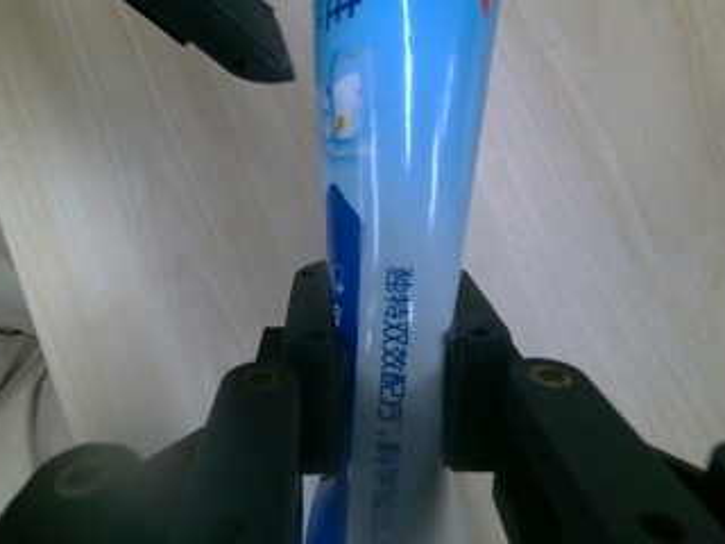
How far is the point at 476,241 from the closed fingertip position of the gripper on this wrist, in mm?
78

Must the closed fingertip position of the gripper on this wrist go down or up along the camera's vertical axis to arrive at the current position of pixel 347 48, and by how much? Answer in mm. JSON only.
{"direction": "up", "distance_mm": 34}

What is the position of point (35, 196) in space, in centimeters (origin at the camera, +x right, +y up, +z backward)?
(-13.6, 3.1, -19.6)

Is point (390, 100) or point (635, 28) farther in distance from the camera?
point (635, 28)

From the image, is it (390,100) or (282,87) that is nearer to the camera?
(390,100)

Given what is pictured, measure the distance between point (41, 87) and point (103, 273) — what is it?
8.3 cm

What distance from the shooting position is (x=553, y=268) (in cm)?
17.6

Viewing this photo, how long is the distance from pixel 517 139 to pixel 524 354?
0.076 meters

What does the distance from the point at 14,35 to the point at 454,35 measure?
8.78 inches

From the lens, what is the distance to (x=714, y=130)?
17.2cm

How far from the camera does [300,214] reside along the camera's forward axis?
7.30 inches

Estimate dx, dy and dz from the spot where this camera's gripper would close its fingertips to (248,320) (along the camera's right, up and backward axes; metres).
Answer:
(-0.046, -0.012, -0.074)

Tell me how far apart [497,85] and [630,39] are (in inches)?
1.84

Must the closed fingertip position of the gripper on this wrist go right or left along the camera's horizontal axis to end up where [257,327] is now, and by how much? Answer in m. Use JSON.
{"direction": "left", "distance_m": 0.043}

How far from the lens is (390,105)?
0.063 m

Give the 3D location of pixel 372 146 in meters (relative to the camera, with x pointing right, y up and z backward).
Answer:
(0.001, 0.017, -0.065)

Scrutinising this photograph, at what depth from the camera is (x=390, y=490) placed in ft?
0.267

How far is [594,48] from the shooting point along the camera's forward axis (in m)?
0.176

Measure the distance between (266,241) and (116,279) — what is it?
0.210ft

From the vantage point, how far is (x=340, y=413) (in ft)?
0.259

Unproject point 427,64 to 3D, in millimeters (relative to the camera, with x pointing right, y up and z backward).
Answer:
(8, 25, -61)

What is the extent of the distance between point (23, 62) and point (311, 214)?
14.1cm

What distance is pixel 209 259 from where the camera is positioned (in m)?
0.189

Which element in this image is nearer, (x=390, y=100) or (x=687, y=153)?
(x=390, y=100)

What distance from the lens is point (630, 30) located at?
0.573 ft
